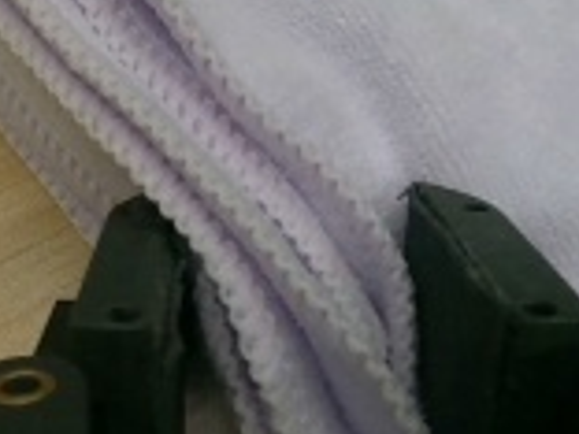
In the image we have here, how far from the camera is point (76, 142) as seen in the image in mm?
95

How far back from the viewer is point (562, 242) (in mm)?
98

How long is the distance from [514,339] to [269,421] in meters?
0.027

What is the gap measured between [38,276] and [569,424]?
0.232 ft

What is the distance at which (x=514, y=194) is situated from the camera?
0.322 feet

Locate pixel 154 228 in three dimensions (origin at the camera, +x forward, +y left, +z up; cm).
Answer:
(8.6, 1.5, -0.1)

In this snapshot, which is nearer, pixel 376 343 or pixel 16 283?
pixel 376 343

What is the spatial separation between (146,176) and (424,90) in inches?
1.41

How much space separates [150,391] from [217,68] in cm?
3.7

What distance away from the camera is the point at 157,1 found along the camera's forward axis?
3.53 inches

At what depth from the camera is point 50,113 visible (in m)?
0.096

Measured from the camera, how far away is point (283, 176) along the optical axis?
8.9 centimetres

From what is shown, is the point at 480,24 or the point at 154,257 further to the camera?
the point at 480,24

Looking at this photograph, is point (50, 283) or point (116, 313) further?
point (50, 283)

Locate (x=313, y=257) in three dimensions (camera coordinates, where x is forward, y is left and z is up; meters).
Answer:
(0.086, -0.002, -0.004)

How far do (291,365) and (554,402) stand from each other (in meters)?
0.025

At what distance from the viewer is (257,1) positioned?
0.098 m

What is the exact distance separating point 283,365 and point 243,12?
4.2 cm

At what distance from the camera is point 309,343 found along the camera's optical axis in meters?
0.085

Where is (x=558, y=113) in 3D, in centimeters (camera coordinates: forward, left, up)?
(10.4, -3.3, 1.3)

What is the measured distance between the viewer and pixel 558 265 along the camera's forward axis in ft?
0.320
